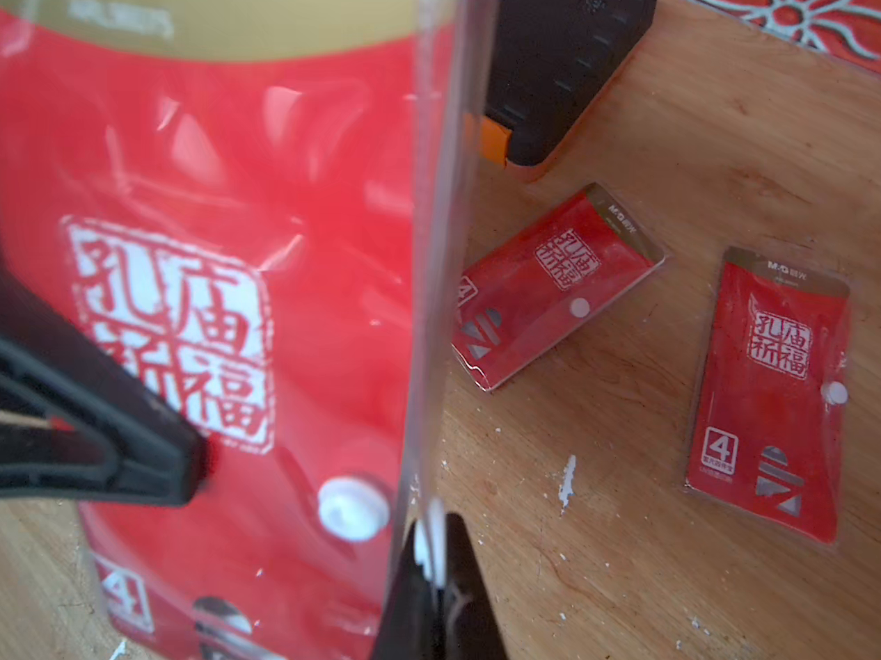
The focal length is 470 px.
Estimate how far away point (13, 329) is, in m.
0.082
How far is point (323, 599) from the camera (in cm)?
11.3
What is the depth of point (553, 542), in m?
0.276
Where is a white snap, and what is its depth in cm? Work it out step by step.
Pixel: (352, 504)
Edges: (318, 509), (390, 509)
Size in pixels = 390 − 318 = 72 px
Physical size ≈ 1.5 cm
Depth = focal length × physical size / size in pixels = 470 × 1.5 / 72 = 9.8 cm
